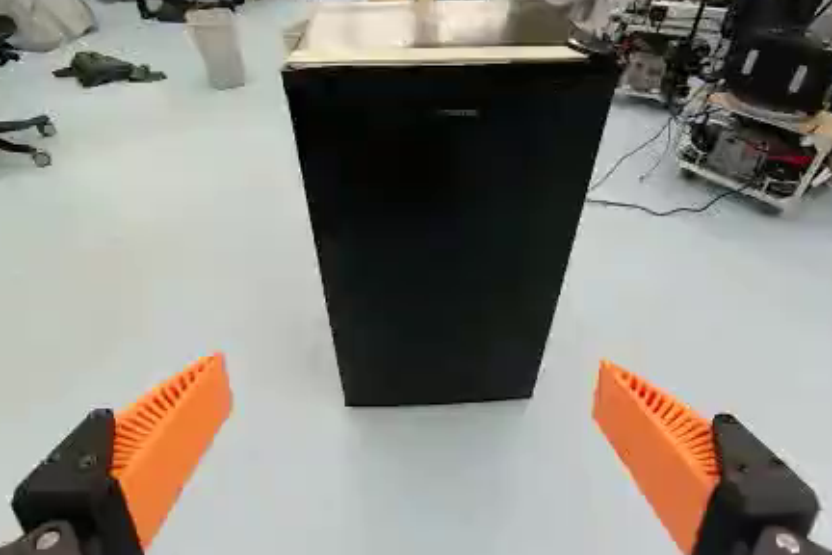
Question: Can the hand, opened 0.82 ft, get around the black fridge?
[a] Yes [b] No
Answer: b

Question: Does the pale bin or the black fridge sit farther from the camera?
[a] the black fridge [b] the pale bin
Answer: b

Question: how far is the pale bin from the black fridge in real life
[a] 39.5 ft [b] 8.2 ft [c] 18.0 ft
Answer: b

